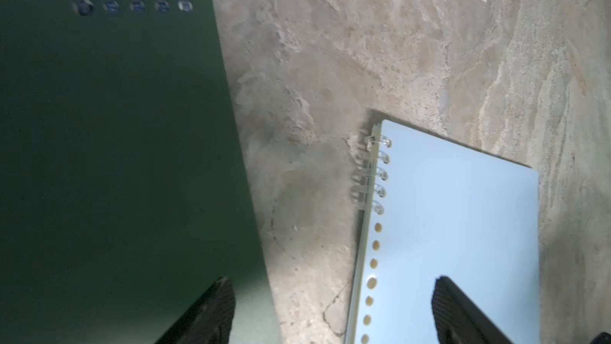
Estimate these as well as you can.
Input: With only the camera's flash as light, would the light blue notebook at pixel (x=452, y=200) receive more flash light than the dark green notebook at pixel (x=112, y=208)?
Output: no
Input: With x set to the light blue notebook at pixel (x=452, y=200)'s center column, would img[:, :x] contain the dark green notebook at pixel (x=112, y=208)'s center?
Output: yes
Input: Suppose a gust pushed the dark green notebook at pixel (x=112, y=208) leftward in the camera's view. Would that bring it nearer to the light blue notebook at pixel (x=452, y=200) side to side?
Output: no
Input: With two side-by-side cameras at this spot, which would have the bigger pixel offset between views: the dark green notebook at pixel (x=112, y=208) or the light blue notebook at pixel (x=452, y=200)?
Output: the dark green notebook
